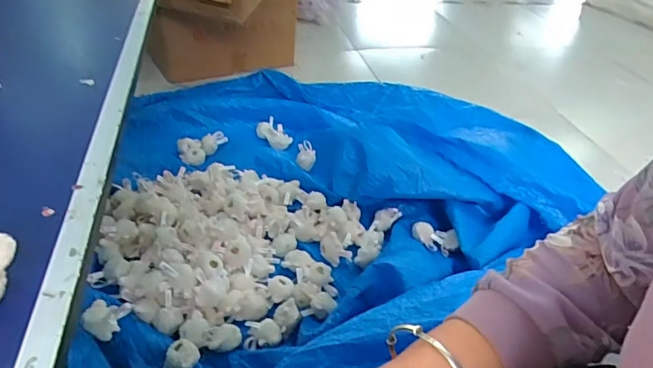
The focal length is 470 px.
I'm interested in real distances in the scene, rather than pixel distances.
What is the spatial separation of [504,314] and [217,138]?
3.506 ft

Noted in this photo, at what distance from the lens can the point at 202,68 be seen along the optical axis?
158.3 centimetres

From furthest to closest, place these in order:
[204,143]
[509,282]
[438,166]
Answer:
[204,143]
[438,166]
[509,282]

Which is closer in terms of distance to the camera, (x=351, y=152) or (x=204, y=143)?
(x=351, y=152)

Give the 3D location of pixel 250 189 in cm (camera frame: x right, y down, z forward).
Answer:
(-17.6, 1.3, 109.1)

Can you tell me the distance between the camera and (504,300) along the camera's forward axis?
1.072ft

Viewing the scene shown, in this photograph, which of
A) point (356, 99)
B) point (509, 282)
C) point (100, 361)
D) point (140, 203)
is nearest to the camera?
point (509, 282)

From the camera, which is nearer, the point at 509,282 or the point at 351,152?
the point at 509,282

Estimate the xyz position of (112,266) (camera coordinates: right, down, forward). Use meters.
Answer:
(-0.406, 0.156, 0.897)

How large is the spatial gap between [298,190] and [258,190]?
9.8 cm

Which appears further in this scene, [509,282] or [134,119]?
[134,119]

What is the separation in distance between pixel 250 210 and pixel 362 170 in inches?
10.86

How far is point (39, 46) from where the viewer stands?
0.776 m

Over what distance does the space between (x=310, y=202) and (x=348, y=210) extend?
93 mm

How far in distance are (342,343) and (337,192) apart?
1.481 feet

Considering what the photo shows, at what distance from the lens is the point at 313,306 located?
897mm

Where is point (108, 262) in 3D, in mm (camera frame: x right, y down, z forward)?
(-420, 151, 910)

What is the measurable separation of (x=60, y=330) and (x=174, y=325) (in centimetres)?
62.3

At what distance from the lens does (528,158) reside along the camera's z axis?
3.774ft

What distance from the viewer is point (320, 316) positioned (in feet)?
2.917

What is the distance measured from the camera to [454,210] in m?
1.077

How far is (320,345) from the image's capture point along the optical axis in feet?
2.395

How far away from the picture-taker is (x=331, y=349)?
0.732 metres
